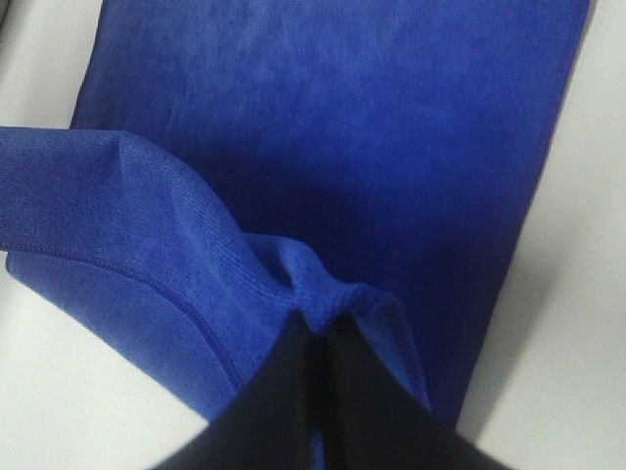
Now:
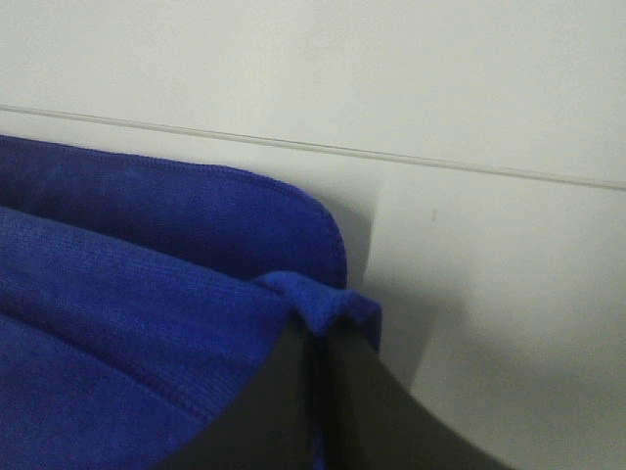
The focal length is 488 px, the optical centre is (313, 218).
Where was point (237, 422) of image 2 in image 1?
on the gripper
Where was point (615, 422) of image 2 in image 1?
out of view
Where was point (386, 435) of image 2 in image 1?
on the gripper
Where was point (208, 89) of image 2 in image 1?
out of view
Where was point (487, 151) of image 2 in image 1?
out of view
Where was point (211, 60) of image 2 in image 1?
out of view
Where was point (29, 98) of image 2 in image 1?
out of view
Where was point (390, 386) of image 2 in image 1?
on the gripper
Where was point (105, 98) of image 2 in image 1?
out of view
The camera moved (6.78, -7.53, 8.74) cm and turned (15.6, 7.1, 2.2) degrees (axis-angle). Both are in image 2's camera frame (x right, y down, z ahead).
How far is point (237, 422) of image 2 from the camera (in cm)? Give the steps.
In image 1: it moves with the camera, so can't triangulate
Depth by eye ≈ 7.2 cm
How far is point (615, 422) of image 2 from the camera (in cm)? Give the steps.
In image 1: out of view, so can't triangulate
Depth by eye ≈ 11.8 cm
